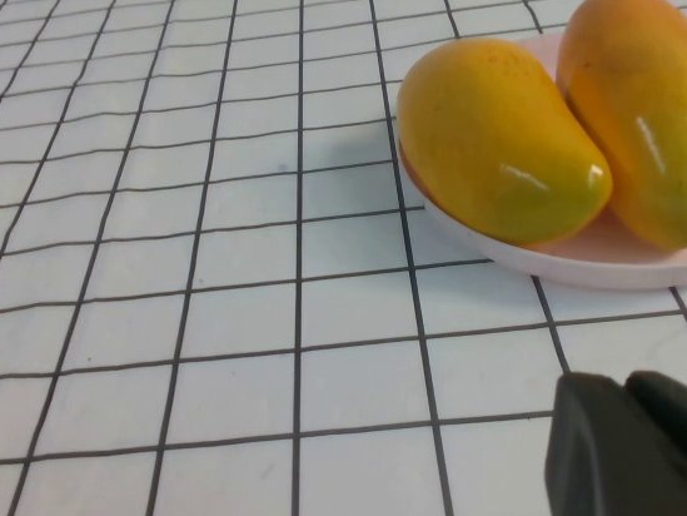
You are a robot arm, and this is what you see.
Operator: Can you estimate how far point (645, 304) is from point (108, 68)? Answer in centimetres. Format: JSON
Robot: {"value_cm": 36.7}
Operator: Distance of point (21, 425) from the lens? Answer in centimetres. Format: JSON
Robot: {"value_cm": 28.1}
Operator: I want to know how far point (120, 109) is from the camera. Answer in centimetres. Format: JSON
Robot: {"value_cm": 45.3}
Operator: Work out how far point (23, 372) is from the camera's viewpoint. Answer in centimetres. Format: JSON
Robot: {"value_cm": 30.1}
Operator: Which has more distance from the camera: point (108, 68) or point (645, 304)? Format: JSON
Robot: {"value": "point (108, 68)"}
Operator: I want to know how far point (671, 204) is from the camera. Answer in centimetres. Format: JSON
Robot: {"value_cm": 27.8}
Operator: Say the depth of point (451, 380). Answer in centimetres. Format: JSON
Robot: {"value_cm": 27.2}
